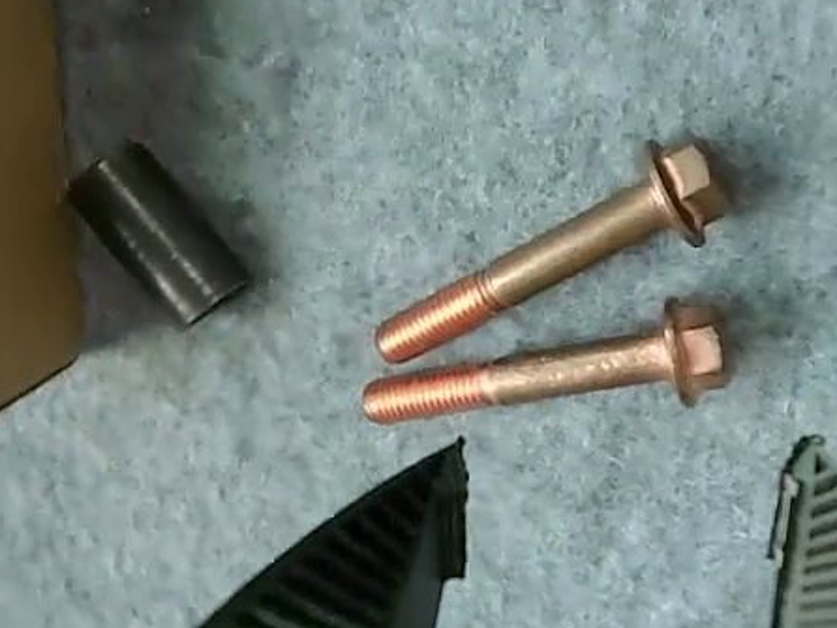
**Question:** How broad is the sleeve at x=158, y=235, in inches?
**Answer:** Roughly 0.7 inches.

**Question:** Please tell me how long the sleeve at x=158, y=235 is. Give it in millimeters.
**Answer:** Looks like 35 millimeters.

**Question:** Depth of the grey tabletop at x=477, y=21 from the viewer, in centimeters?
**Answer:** Approximately 15.3 centimeters.

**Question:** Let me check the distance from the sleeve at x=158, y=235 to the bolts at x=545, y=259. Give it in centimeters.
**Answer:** 7.5 centimeters

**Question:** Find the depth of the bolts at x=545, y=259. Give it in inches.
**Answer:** Depth: 6.1 inches.

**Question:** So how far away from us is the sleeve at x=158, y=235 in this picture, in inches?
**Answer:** The camera is 6.5 inches from the sleeve at x=158, y=235.

